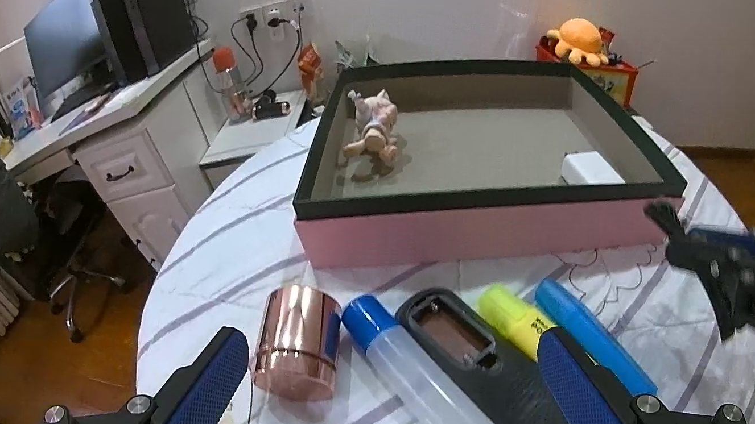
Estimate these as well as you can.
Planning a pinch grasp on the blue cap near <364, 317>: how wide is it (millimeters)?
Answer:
24 mm
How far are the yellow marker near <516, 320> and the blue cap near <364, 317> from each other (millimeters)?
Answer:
85 mm
